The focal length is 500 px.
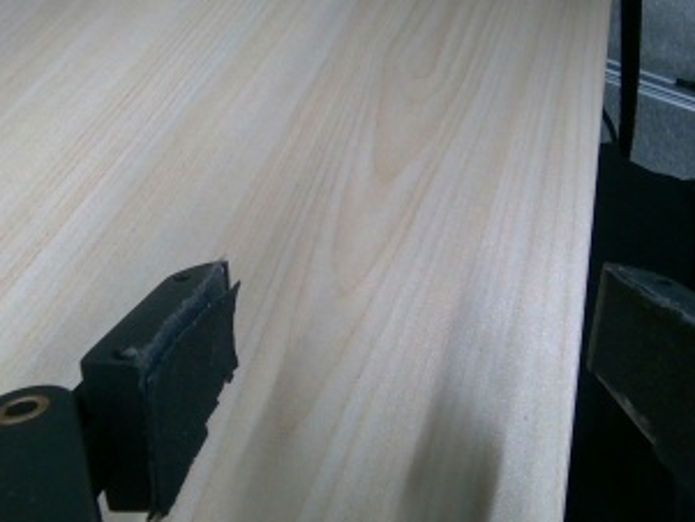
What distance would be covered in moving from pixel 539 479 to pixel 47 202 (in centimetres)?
15.3

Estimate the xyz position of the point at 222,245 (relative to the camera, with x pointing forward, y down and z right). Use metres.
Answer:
(0.145, -0.004, -0.035)

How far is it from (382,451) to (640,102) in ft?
4.045

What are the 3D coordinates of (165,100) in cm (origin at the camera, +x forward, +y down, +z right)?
(16.9, -5.3, -6.1)

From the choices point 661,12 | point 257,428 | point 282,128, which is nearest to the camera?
point 257,428

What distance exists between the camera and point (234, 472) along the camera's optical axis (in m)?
0.117

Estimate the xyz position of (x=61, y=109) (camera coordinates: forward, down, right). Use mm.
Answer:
(163, -48, -91)

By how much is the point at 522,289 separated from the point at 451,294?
22 mm

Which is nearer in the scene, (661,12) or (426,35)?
(426,35)

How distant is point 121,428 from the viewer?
0.067 meters

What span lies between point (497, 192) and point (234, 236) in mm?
85

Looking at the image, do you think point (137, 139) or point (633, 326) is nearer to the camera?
point (633, 326)

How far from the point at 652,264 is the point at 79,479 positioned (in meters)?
0.274

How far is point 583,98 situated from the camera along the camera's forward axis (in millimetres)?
190

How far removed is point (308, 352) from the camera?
0.132m

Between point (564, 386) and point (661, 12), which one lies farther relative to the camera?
point (661, 12)

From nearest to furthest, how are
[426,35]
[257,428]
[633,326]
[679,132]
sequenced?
[633,326]
[257,428]
[426,35]
[679,132]

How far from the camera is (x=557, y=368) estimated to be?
13.6cm

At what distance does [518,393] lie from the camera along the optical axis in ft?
0.432

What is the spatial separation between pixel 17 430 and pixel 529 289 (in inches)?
5.03

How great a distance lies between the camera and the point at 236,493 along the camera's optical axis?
115 millimetres

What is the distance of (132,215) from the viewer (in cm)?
14.7

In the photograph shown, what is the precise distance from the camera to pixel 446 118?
178mm
